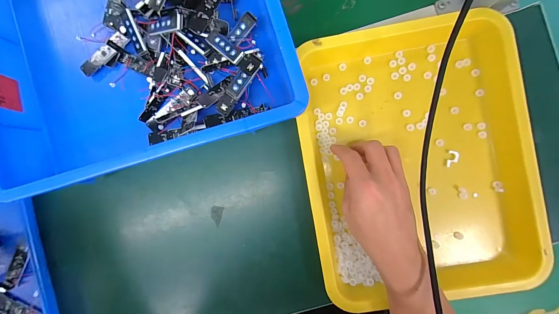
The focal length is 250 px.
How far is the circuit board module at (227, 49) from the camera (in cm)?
30.0
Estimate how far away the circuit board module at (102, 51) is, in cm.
33.3
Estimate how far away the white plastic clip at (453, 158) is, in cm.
31.8
